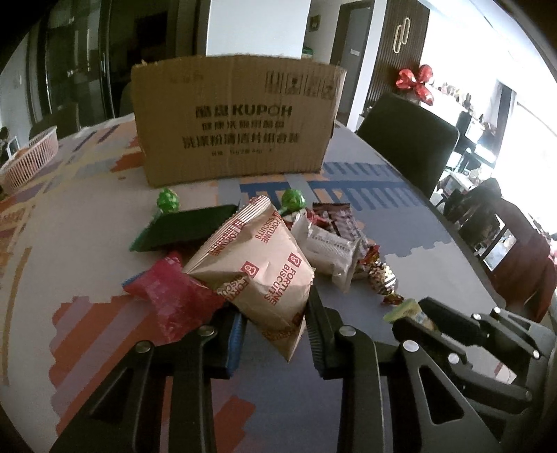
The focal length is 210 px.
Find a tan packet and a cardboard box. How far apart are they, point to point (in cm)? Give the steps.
Tan packet: at (252, 261), depth ≈ 9.8 cm
Cardboard box: at (235, 115), depth ≈ 19.5 cm
Offset in the image plane ≈ 14.1 cm
Depth offset = 19.5 - 9.8 = 9.7 cm
Straight-line distance = √(offset in the image plane² + depth offset²) = √(14.1² + 9.7²) = 17.1 cm
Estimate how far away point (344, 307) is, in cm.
15.9
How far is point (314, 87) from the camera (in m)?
0.19
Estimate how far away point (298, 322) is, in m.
0.10
